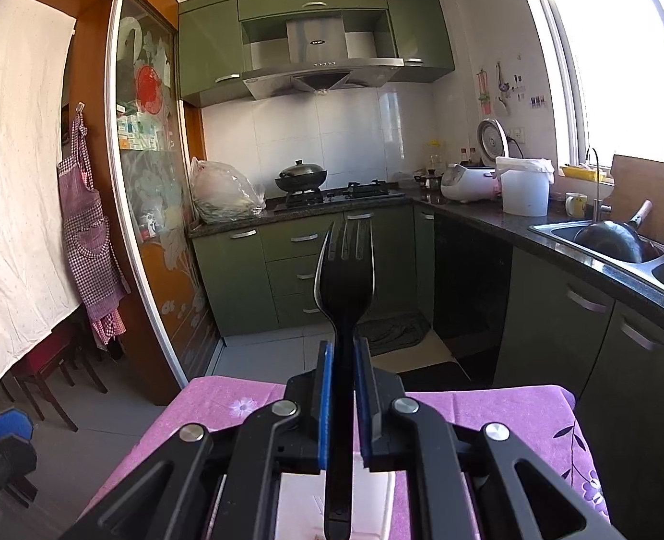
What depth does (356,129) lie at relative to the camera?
1943 millimetres

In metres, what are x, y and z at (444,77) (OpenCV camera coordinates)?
(0.783, -1.379, 1.663)

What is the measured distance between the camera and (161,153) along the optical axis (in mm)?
1280

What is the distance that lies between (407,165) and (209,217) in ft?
4.675

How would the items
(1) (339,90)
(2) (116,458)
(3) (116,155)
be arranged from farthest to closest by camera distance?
1. (1) (339,90)
2. (2) (116,458)
3. (3) (116,155)

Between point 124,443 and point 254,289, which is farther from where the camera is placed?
point 254,289

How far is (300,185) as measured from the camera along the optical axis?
167.6 cm

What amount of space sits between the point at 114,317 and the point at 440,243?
5.128ft

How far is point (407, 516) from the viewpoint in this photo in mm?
202

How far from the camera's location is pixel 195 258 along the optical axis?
1.633m

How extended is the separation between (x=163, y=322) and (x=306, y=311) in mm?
869

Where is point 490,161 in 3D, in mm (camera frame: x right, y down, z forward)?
(802, -564, 1282)

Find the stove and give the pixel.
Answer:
[340, 193]

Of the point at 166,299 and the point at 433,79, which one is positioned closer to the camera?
the point at 166,299

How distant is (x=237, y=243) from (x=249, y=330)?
57.5cm

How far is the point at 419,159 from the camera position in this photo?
204.2 centimetres

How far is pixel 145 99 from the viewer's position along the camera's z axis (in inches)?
41.92

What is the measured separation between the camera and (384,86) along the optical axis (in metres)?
1.851
